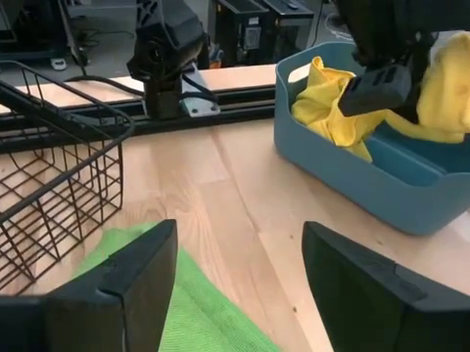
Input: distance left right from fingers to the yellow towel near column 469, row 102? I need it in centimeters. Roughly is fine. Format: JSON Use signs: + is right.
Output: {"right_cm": 20}
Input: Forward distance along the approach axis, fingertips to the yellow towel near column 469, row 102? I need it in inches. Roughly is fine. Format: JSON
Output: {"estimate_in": 7}
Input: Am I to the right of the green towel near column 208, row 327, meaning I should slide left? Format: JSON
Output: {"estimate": true}
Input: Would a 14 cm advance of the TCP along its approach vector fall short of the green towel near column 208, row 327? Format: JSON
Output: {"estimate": false}
